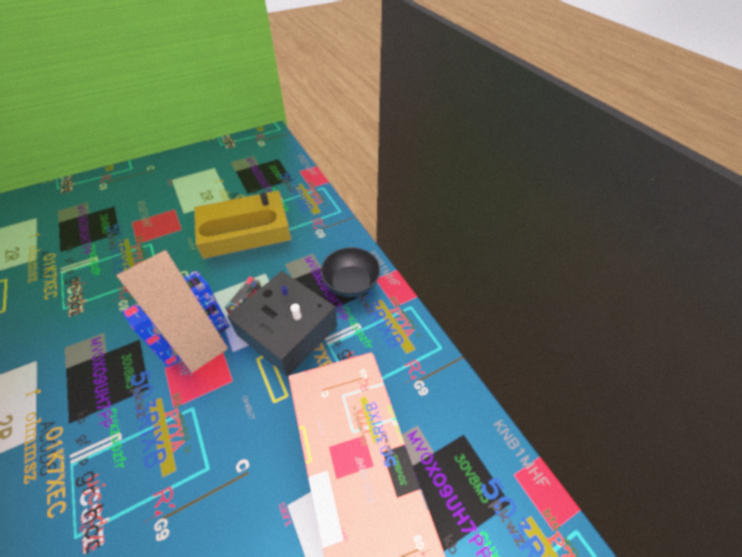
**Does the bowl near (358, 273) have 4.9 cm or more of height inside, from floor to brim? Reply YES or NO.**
NO

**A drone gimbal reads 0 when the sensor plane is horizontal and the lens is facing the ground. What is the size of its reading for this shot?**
about 39 degrees

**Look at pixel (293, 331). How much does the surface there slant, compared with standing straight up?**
about 90 degrees

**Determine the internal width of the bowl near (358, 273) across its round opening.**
about 9.4 cm

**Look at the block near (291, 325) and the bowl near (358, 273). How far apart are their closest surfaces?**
about 3.2 cm

